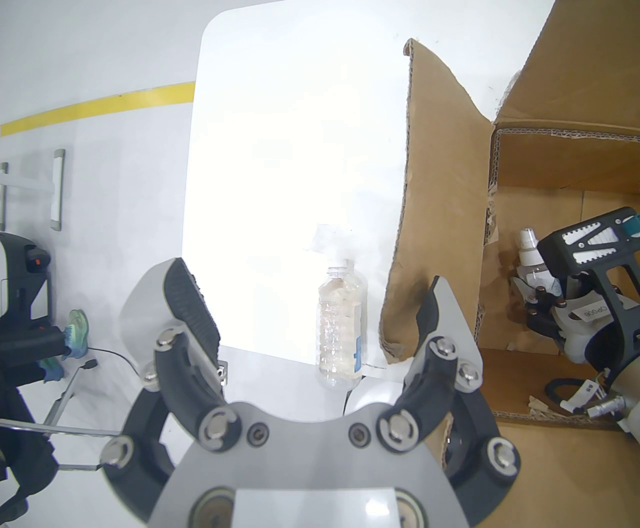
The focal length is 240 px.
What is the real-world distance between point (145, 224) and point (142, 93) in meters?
0.68

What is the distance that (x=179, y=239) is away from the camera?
1135mm

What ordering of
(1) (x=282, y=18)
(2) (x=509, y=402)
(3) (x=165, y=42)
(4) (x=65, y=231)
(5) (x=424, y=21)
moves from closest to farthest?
1. (2) (x=509, y=402)
2. (5) (x=424, y=21)
3. (1) (x=282, y=18)
4. (3) (x=165, y=42)
5. (4) (x=65, y=231)

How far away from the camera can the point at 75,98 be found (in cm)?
127.2

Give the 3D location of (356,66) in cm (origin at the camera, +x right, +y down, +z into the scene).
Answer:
(6.7, -30.3, 34.8)

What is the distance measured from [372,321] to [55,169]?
1.97 meters

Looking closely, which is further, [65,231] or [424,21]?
[65,231]

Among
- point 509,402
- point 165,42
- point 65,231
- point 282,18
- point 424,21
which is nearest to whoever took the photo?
point 509,402

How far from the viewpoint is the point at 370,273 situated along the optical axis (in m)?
0.36

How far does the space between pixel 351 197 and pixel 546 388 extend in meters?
0.31

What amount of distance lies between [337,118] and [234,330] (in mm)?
384

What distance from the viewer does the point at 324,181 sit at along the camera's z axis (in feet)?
1.21

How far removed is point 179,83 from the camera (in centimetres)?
110.3

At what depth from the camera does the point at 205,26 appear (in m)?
1.06

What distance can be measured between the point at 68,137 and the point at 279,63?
67.55 inches

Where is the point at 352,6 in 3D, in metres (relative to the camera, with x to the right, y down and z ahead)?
(0.063, -0.404, 0.342)

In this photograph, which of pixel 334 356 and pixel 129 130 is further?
pixel 129 130

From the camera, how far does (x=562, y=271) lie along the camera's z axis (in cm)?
19.2

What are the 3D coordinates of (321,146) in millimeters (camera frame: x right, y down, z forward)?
(16, -187, 367)

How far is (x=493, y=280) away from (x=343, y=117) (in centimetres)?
32.0

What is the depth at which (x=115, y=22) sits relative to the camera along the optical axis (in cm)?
119.2

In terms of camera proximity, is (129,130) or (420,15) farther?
(129,130)

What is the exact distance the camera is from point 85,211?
50.18 inches
